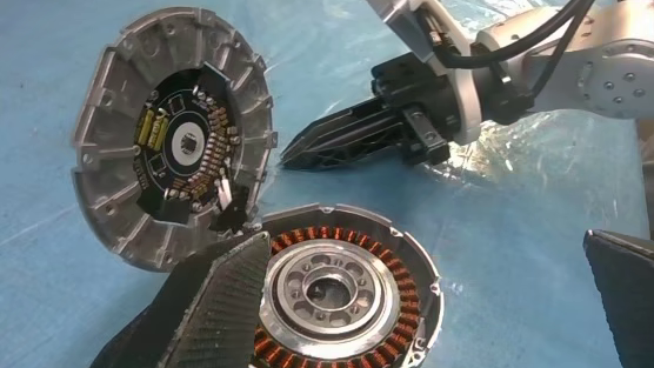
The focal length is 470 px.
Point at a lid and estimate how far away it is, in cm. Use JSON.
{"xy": [173, 138], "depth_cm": 16.1}
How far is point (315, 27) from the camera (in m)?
0.415
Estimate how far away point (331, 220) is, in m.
0.221
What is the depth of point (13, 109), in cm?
27.9
